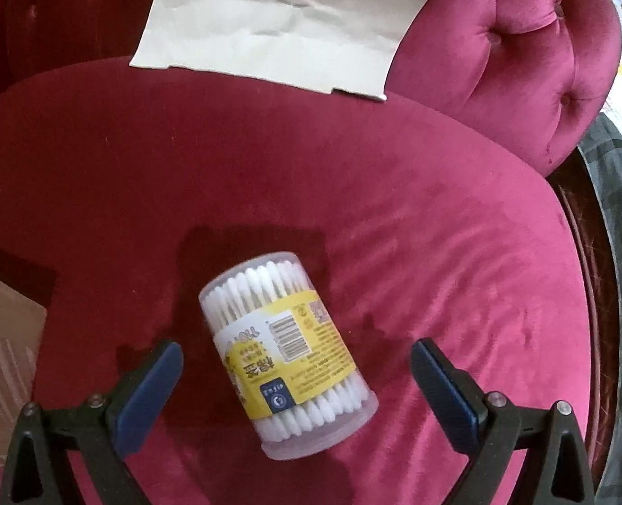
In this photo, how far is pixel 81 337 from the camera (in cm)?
12.3

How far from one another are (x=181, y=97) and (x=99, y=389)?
25.8 centimetres

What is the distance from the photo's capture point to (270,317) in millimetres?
109

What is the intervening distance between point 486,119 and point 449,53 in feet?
0.401

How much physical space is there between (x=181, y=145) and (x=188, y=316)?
5.43 inches

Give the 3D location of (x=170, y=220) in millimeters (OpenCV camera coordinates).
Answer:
(-94, -22, 170)

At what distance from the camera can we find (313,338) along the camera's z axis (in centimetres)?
10.9

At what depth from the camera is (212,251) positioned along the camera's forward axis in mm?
169

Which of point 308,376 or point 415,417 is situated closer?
point 308,376

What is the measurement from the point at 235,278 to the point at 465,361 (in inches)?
7.14

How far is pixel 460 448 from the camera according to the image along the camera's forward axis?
0.205 feet

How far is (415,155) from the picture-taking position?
252 mm

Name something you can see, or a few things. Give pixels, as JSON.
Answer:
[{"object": "clear cotton swab tub", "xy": [287, 353]}]

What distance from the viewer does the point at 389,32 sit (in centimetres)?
24.9

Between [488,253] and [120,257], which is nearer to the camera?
[120,257]

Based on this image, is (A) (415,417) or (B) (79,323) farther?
(A) (415,417)

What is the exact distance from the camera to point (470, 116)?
32.6 centimetres

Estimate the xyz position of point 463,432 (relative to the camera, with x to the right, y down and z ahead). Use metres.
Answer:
(0.048, 0.055, 0.063)
